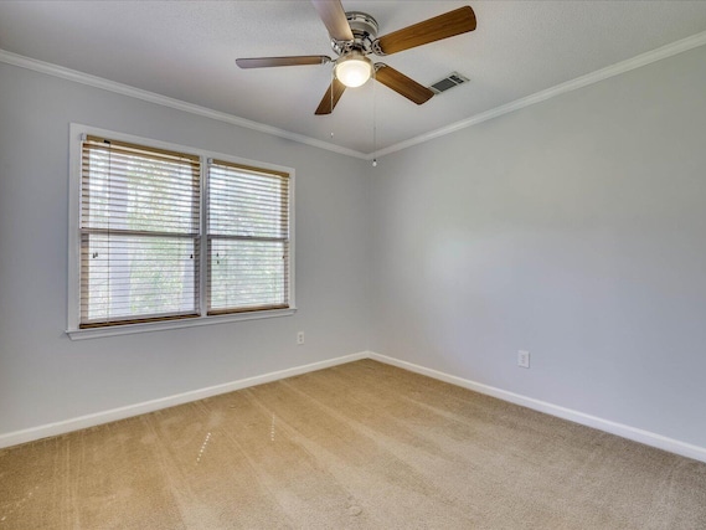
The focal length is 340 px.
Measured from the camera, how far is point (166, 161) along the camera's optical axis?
8.79 feet

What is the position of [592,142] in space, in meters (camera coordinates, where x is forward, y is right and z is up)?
(2.45, 1.69, 0.87)

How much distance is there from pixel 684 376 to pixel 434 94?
2.50 m

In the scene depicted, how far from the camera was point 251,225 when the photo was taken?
3.18 m

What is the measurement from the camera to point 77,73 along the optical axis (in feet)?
7.54

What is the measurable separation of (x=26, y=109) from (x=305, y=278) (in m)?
2.43

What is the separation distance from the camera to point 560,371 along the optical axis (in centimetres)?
261

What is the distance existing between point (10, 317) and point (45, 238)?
1.73ft

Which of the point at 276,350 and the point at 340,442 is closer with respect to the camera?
the point at 340,442

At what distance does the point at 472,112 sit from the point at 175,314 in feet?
9.97

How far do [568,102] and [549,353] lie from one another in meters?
1.89

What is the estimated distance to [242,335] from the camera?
312 cm

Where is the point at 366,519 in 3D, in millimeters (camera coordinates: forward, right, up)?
(1566, 61, -1167)

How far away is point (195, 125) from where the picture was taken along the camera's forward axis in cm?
284

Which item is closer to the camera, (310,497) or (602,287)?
(310,497)

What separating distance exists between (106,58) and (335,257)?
2.50 m

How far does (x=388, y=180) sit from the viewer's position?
393 cm

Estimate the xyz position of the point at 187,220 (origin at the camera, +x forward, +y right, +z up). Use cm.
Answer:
(277, -136, 37)

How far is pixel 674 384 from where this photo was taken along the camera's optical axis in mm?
2143

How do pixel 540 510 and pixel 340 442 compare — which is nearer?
pixel 540 510

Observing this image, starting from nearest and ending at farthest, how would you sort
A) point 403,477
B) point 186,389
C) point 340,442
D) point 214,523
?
1. point 214,523
2. point 403,477
3. point 340,442
4. point 186,389

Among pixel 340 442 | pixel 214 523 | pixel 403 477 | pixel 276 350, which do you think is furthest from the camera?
pixel 276 350

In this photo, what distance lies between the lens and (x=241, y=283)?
313 centimetres
